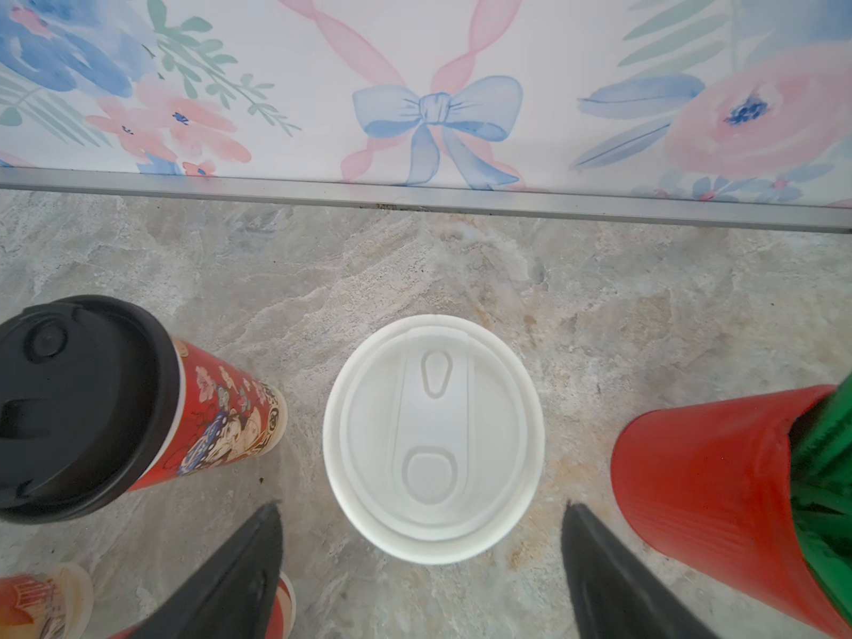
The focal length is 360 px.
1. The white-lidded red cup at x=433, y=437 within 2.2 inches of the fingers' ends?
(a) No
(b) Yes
b
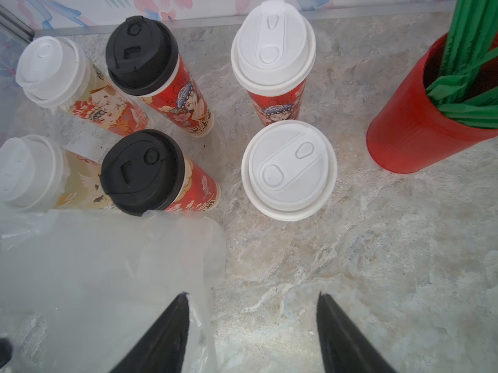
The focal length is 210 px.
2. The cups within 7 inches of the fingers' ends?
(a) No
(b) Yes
b
